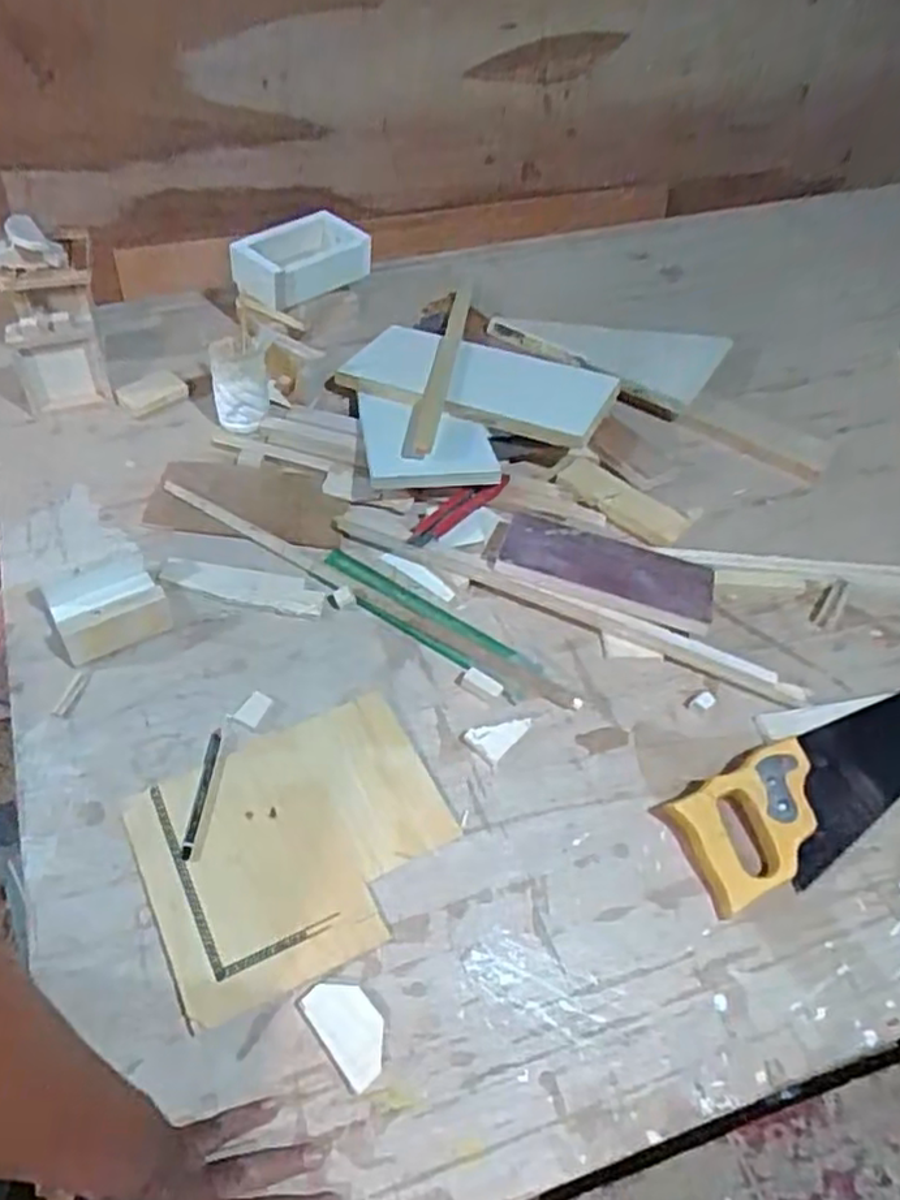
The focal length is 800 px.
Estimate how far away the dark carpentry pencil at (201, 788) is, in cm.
68.0
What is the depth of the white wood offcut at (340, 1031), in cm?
56.9
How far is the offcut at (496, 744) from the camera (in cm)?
71.7
